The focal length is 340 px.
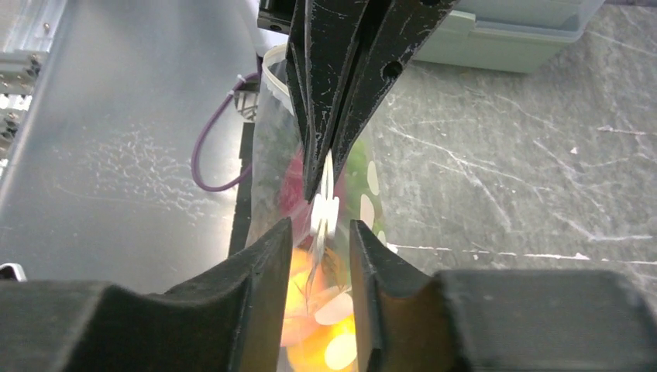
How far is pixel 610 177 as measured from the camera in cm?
55.1

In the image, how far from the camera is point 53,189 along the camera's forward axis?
0.532 m

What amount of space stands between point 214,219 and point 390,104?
1.142 feet

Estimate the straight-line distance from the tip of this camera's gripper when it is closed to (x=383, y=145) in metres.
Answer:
0.431

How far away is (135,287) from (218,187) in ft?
0.615

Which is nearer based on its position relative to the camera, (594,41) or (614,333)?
(614,333)

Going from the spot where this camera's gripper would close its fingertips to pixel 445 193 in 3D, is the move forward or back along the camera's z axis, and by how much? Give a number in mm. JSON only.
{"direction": "forward", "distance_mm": 390}

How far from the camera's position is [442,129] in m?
0.572

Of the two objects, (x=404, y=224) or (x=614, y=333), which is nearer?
(x=614, y=333)

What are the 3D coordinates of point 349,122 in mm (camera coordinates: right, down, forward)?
(6, -28, 151)

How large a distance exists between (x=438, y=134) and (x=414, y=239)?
0.608ft

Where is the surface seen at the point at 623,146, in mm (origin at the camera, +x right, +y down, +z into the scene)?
(493, -64, 567)

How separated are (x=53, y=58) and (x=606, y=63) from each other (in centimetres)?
101.4

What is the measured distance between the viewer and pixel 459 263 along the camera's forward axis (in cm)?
50.7

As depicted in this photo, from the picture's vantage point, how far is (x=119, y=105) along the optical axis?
57.7 centimetres

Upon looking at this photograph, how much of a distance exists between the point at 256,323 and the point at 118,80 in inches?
26.07

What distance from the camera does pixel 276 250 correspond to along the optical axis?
11.1cm

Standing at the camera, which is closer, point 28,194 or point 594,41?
point 28,194

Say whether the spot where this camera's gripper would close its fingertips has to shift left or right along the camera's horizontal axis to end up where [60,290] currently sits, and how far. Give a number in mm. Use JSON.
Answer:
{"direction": "left", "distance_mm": 22}

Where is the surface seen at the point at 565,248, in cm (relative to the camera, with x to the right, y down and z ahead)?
(35.9, 9.9, 51.6)

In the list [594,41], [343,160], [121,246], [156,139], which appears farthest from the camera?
[594,41]

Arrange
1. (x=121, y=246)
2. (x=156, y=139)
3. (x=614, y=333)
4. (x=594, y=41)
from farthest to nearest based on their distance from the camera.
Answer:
(x=594, y=41) → (x=156, y=139) → (x=121, y=246) → (x=614, y=333)

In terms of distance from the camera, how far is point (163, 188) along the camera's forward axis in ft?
1.749

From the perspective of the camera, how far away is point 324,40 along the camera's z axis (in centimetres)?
12.6

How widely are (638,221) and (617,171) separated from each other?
8.5 centimetres

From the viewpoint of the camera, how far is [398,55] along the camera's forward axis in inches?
5.14

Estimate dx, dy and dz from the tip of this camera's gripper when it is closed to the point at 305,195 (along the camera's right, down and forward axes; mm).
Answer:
(-9, -13, 26)
